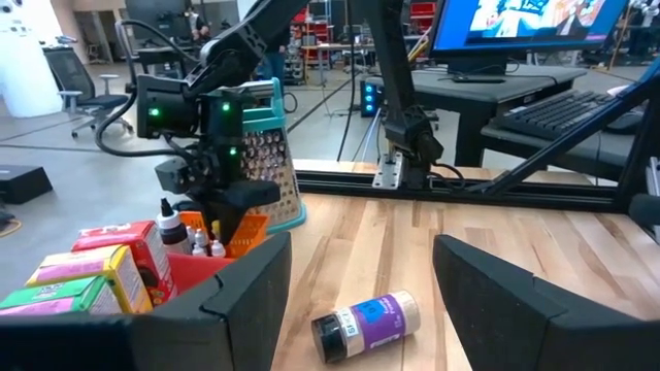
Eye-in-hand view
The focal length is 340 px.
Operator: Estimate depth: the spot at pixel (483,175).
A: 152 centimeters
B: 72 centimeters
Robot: B
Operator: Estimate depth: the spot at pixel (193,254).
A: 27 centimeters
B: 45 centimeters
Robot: B
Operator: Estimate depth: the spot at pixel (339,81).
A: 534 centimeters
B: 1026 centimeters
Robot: A
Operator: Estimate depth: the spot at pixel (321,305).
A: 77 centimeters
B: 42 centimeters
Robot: B
